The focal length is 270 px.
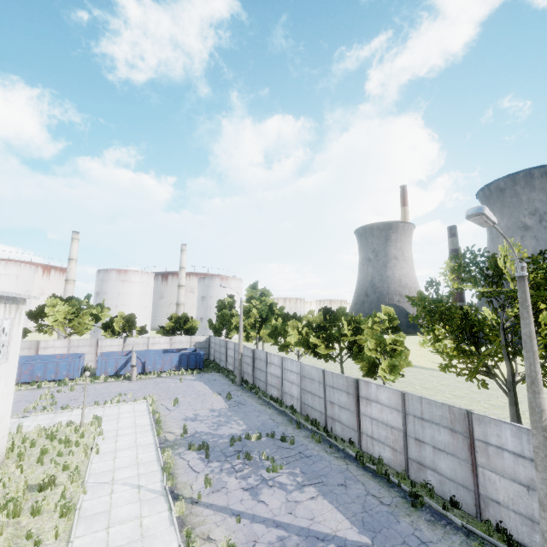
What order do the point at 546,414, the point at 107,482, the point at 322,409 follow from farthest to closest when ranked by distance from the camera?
the point at 322,409 > the point at 107,482 > the point at 546,414

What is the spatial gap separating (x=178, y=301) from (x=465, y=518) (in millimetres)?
68323

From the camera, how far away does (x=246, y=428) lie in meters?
17.6

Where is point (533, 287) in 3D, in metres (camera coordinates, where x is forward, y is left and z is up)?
(11.52, -10.96, -0.59)

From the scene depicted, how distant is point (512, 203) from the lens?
7188 centimetres

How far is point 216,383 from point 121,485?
17146 millimetres

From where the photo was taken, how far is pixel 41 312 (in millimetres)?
36125

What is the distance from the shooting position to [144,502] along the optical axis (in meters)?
10.7

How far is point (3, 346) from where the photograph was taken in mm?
13828

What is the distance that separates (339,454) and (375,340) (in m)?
8.60

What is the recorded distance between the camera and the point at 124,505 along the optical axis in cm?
1049

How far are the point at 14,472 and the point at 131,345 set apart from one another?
1050 inches

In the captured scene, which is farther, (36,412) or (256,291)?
(256,291)

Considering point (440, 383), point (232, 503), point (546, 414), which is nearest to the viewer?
point (546, 414)

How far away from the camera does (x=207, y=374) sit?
32531 millimetres

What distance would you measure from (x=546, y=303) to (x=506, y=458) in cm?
685

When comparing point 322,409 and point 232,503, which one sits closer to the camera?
point 232,503

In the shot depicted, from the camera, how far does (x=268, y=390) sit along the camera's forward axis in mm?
24797

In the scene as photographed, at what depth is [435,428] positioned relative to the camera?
11.5 metres

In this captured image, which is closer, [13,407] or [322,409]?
[322,409]

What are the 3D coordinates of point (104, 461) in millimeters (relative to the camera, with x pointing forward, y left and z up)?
(13586, 8385, -9319)

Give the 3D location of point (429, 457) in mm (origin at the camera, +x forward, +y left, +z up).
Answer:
(11656, -6648, -7850)

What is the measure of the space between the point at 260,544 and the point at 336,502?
3.53 meters
